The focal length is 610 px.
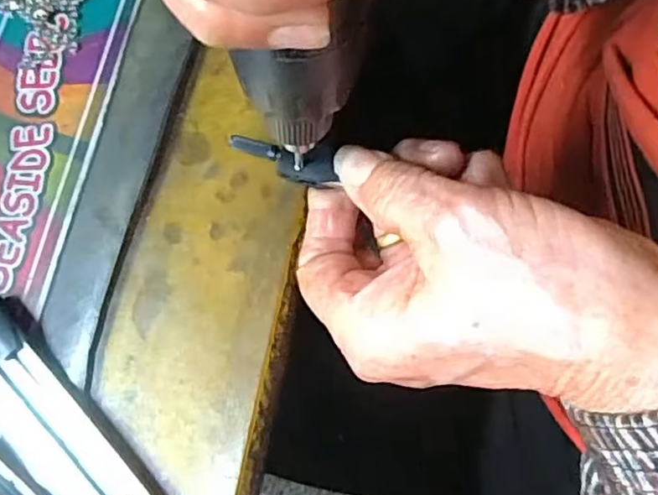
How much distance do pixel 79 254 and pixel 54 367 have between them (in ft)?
0.13

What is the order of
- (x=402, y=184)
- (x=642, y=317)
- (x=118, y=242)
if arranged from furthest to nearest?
(x=118, y=242)
(x=402, y=184)
(x=642, y=317)

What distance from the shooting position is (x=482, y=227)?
6.07 inches

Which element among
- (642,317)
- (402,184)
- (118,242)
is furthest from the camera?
(118,242)

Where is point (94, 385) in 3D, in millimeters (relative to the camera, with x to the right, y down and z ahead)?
(-76, 45, 193)

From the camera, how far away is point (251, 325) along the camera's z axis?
0.649ft

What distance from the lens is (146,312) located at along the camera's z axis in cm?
20.1

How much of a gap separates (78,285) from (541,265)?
0.482 feet

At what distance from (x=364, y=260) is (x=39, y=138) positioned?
127 millimetres

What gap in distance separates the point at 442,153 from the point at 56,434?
148mm

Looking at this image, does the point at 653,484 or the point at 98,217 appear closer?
the point at 653,484

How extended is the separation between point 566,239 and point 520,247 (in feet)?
0.04

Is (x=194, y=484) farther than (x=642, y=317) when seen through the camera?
Yes

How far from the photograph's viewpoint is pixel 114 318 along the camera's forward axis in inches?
7.88

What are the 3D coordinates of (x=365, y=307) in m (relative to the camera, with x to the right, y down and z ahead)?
(0.010, 0.017, 0.172)

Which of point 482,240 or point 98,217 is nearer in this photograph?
point 482,240

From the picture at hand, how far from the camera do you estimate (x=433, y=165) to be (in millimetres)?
190

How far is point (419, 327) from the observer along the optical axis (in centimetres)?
16.3

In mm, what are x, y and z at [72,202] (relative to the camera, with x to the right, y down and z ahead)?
(-90, -15, 212)

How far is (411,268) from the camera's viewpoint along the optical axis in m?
0.17

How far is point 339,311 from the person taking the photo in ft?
0.59

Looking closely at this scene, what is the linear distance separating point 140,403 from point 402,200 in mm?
105

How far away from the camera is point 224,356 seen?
0.20 meters
